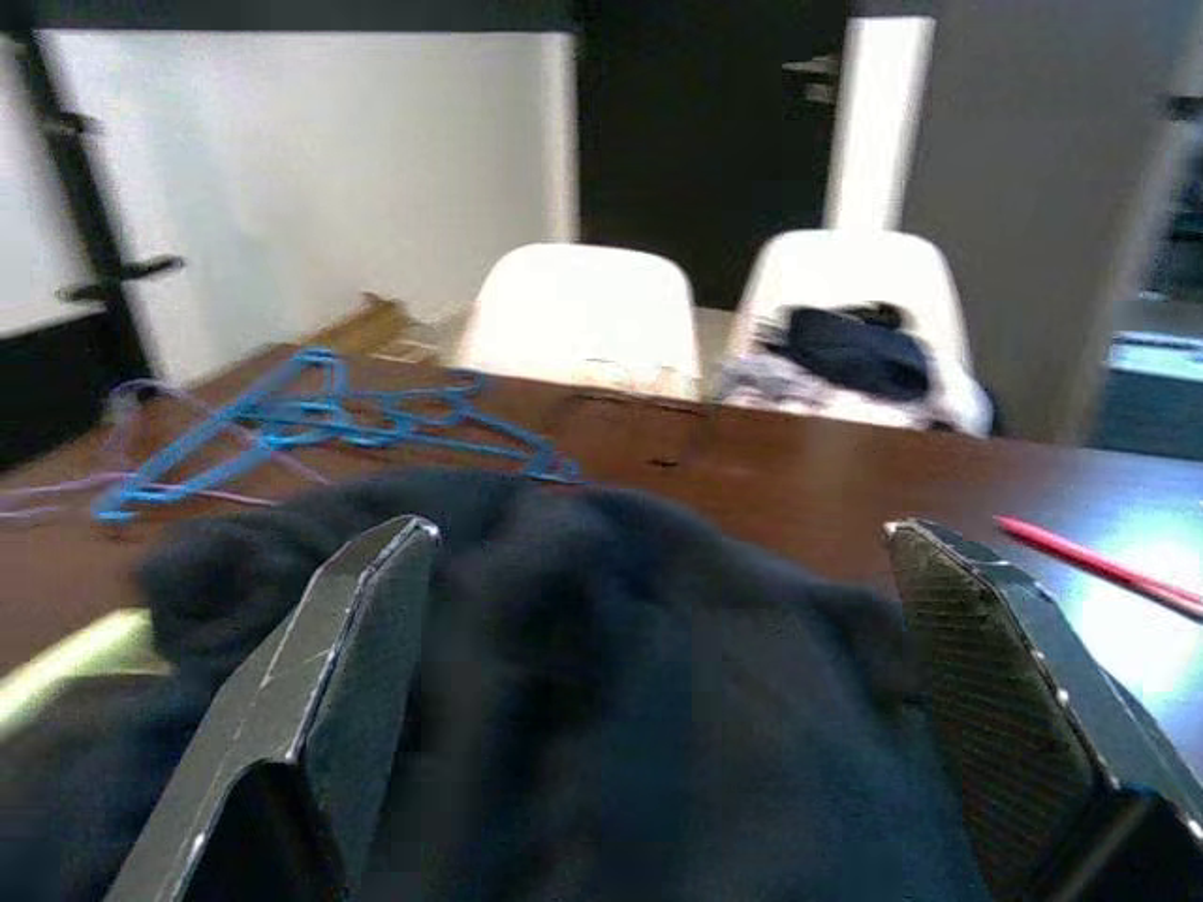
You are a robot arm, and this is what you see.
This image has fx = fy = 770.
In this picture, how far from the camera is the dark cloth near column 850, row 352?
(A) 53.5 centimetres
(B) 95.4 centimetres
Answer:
B
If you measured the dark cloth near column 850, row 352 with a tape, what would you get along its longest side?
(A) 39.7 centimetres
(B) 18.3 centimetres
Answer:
B
